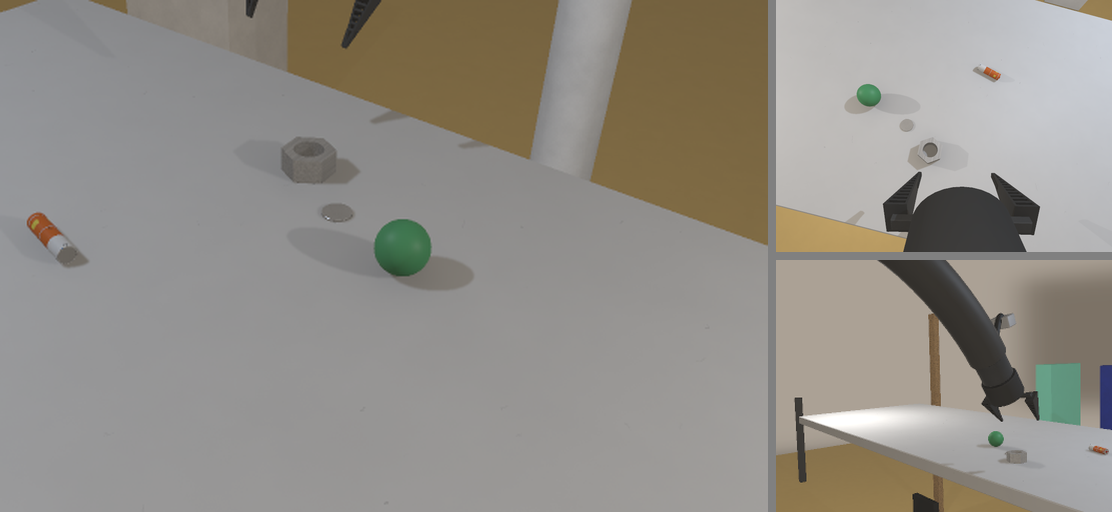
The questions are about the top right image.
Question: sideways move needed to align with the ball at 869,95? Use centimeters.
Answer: left 14.3 centimeters

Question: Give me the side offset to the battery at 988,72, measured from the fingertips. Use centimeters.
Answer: right 7.6 centimeters

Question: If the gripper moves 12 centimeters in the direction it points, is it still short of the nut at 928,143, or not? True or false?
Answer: false

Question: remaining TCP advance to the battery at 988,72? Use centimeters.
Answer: approximately 19.6 centimeters

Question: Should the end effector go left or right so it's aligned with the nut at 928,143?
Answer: left

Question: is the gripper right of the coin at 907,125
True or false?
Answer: true

